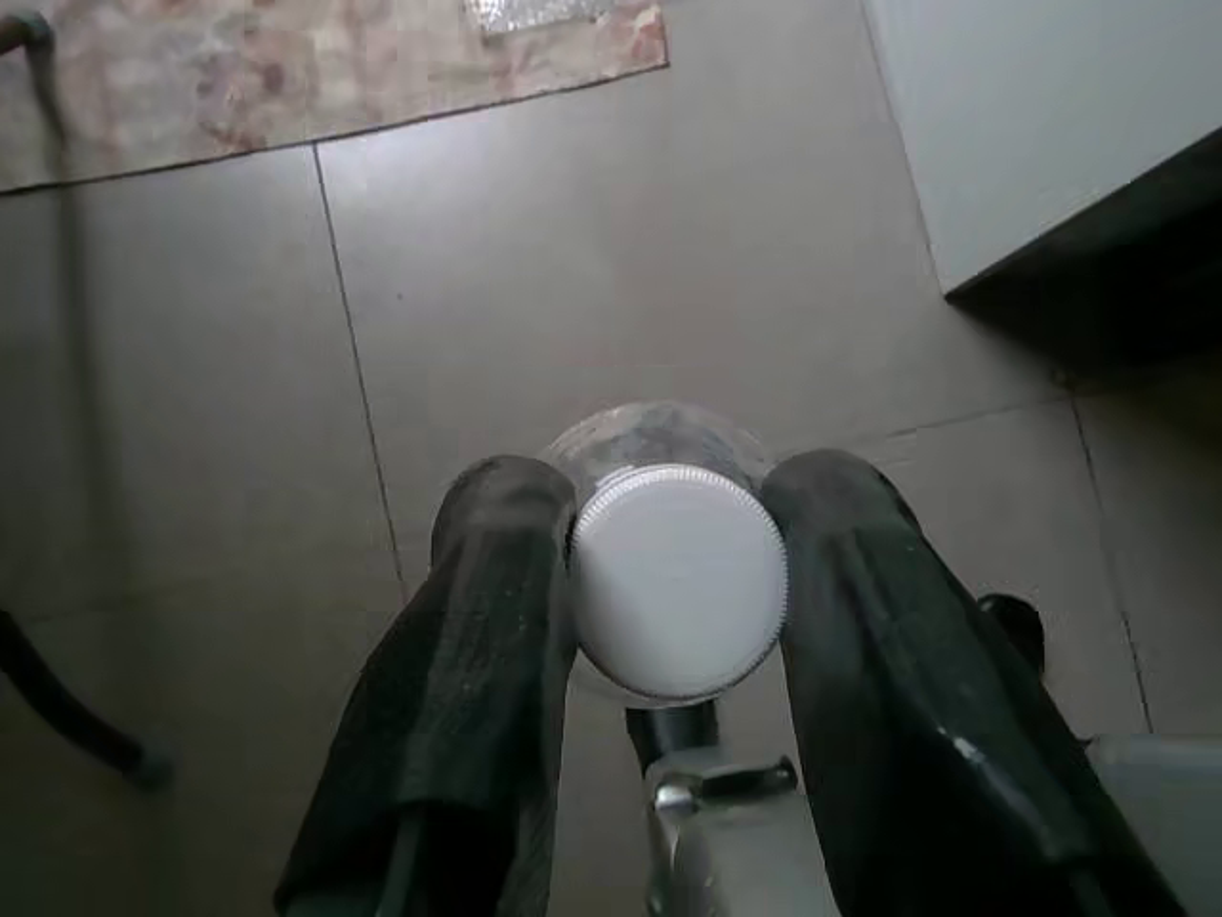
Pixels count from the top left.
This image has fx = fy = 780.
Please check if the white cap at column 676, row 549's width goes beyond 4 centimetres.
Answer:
No
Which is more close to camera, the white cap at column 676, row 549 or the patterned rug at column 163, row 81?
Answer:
The white cap is nearer the lens.
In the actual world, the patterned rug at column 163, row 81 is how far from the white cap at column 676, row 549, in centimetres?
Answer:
Around 78.4 centimetres, point to point.
